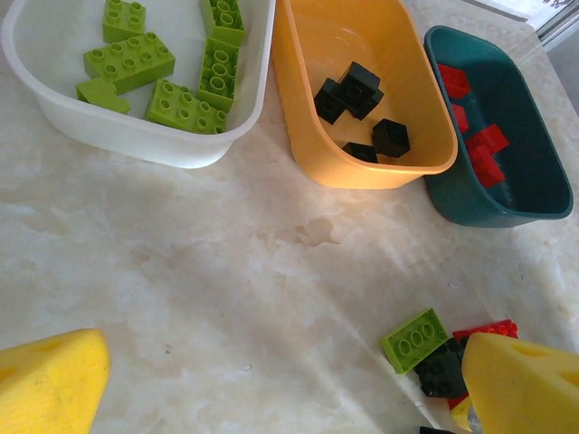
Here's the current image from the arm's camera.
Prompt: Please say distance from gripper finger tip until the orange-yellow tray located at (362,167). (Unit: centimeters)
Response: 21.3 centimeters away.

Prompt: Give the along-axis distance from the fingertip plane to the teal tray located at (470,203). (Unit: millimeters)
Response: That'd be 253 millimeters.

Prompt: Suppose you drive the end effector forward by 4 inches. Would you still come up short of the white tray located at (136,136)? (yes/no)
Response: yes

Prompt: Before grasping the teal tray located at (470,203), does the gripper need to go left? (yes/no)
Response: no

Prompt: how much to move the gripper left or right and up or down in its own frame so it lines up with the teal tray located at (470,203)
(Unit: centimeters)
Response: Move the gripper 18.2 centimeters right and 6.7 centimeters down.

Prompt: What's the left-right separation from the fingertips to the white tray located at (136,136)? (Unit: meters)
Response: Should be 0.099 meters left.

